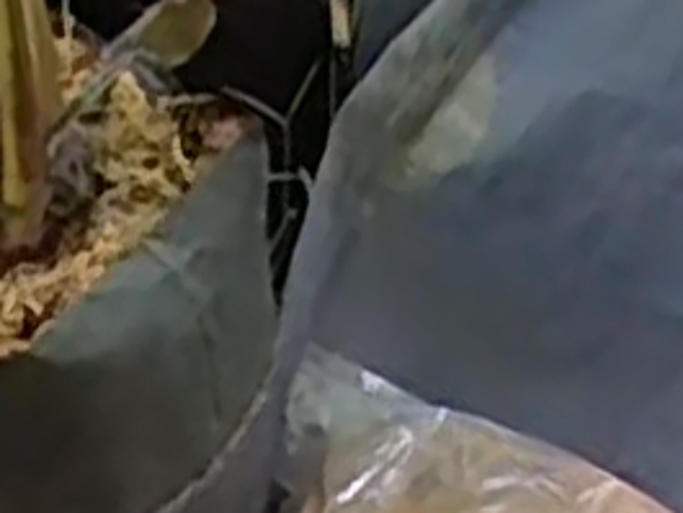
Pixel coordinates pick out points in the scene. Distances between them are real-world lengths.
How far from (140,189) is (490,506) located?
185mm

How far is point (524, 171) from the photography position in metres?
0.790

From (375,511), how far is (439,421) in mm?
56

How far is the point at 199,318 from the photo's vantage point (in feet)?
2.017

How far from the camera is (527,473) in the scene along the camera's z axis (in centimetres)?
69.2

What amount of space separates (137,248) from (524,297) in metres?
0.227

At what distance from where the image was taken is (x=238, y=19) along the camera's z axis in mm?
950

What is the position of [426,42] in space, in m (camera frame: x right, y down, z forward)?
(0.039, -0.099, 0.800)

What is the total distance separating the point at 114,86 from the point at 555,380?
236 millimetres

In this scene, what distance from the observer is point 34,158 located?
0.615 metres

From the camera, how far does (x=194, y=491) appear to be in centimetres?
65.4

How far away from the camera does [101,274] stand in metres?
0.607

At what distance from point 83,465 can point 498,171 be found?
269 millimetres

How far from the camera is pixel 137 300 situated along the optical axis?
0.605 m

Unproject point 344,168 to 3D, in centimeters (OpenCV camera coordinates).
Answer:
(0.1, -4.0, 78.5)

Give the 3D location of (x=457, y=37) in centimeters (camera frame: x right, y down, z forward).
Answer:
(5.4, -10.2, 80.6)

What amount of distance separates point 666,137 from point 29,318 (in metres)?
0.317

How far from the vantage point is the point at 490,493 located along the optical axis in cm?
68.6
